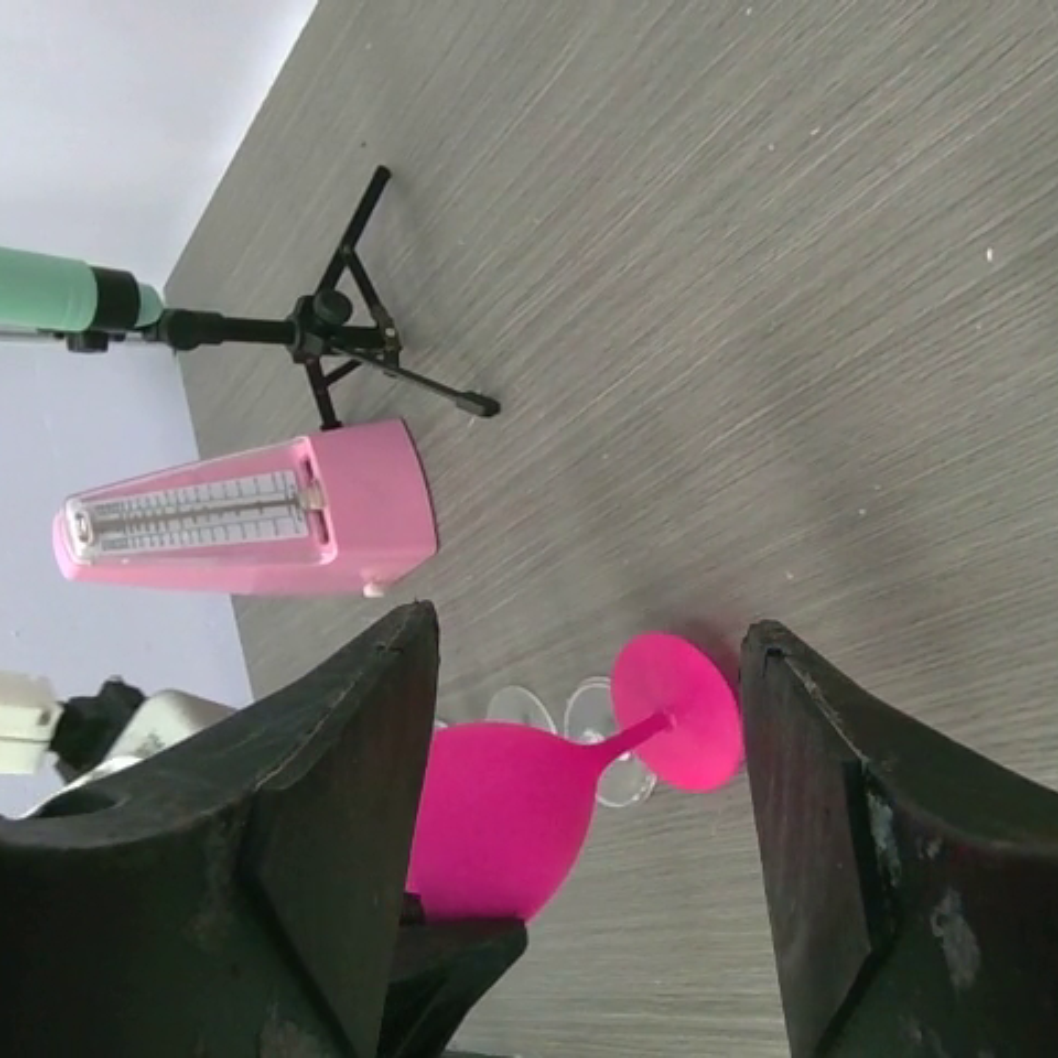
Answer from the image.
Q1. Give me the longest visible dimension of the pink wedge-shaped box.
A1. 20.4 cm

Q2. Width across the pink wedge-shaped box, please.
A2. 8.4 cm

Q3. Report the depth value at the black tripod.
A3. 54.9 cm

